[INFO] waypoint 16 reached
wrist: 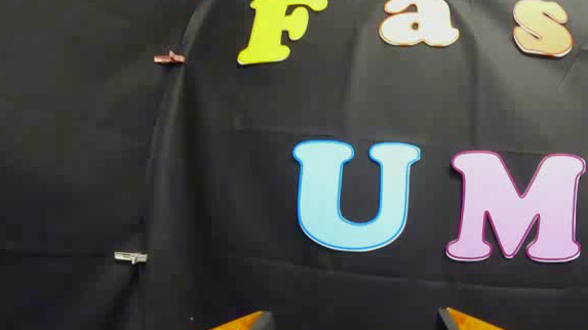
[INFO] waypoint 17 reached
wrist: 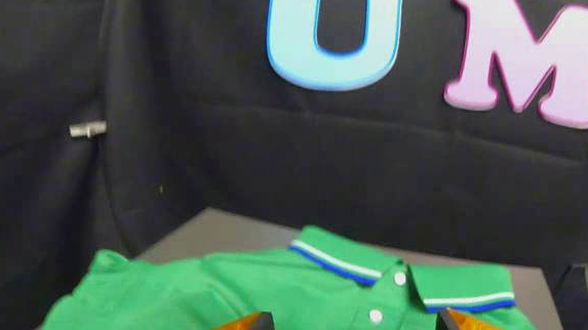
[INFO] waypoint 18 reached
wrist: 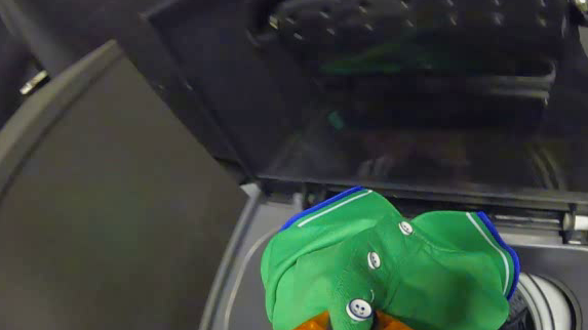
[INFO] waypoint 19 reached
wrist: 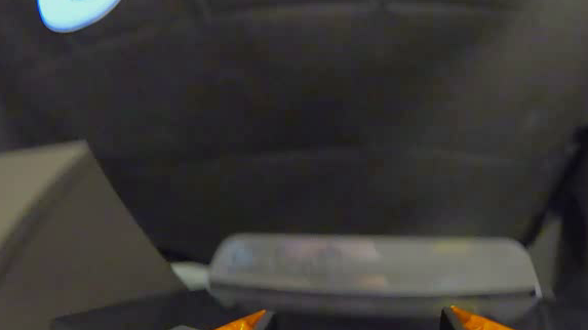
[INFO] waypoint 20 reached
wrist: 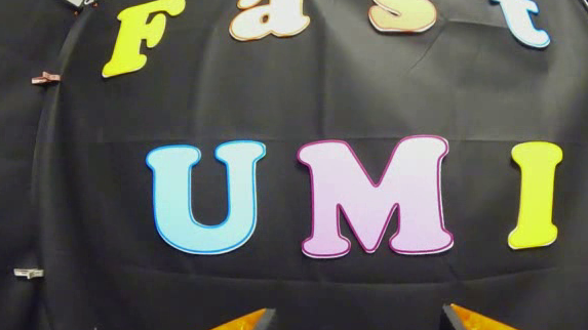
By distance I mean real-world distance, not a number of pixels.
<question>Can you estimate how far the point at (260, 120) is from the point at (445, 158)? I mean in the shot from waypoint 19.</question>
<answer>Roughly 35.1 centimetres in a straight line.</answer>
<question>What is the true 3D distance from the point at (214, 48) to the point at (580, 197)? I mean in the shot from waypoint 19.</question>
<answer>About 84.2 centimetres.</answer>
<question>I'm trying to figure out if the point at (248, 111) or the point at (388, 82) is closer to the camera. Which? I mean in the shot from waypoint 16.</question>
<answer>The point at (388, 82) is closer.</answer>
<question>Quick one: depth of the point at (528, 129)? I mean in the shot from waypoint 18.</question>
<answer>Roughly 14.6 centimetres from the viewpoint.</answer>
